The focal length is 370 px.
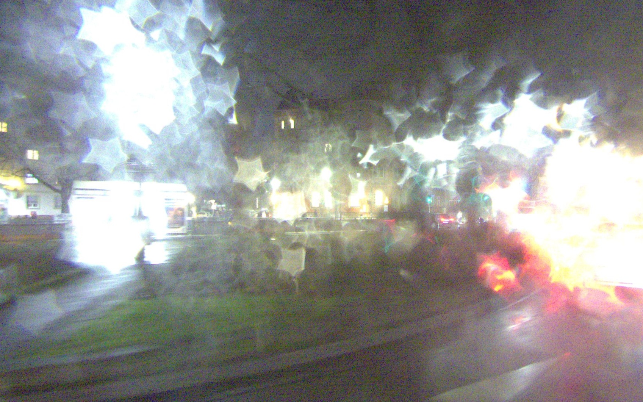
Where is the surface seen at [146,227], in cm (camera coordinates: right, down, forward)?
(-551, 80, 1168)

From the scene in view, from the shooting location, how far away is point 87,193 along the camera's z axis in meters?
18.3

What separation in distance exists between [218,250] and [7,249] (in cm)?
377

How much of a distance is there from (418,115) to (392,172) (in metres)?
46.4

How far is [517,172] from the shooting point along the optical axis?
72.2 meters

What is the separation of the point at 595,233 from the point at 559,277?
0.92m

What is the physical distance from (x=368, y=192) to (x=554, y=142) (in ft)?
201

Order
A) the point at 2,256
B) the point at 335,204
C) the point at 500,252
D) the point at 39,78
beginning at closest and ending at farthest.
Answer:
1. the point at 39,78
2. the point at 2,256
3. the point at 500,252
4. the point at 335,204

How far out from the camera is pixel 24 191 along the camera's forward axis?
48.0 m

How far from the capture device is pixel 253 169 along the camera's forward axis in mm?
43765

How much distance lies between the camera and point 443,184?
5906cm

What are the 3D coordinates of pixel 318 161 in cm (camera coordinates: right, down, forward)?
(-45, -590, 5734)

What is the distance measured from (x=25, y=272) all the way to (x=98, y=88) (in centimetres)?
348

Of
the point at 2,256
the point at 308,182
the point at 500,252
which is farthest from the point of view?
the point at 308,182

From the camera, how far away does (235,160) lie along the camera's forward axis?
6643mm

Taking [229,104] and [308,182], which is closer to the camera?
[229,104]

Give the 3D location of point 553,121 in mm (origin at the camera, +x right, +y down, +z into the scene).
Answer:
(9033, -2992, 14608)

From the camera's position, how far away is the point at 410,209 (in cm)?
1068

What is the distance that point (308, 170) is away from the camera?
190 ft

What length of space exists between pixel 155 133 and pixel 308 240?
39.0 metres

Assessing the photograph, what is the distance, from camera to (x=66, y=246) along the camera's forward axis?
794cm

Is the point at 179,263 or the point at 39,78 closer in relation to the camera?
the point at 39,78

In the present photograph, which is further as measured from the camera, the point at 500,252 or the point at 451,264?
the point at 500,252
